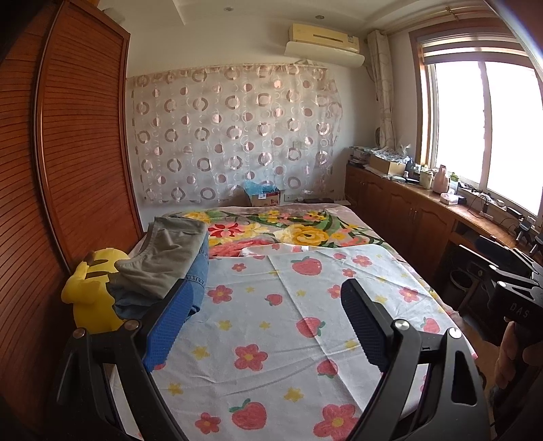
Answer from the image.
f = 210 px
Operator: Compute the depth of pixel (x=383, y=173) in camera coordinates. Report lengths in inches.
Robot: I'd estimate 66.7 inches.
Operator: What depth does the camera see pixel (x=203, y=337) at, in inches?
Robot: Maybe 12.4 inches.
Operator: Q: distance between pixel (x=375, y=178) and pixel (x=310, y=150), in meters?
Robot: About 0.747 meters, straight-line.
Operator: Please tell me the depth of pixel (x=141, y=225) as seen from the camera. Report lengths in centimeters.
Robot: Looks like 123.0 centimeters.
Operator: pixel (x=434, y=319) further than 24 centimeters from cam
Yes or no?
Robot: yes
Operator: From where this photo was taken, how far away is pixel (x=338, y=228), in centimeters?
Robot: 129.8 centimeters or so.
